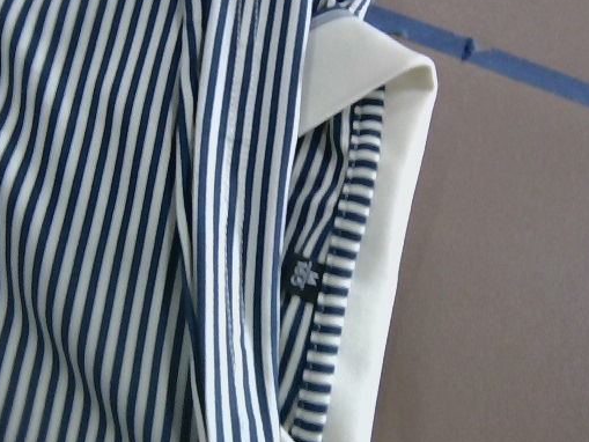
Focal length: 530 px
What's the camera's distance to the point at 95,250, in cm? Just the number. 17.8
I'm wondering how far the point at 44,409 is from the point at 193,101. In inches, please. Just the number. 4.5
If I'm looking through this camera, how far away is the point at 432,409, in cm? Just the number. 20.3
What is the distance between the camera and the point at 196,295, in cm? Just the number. 17.5
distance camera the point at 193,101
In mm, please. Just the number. 189
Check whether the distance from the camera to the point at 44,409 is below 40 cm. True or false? True.
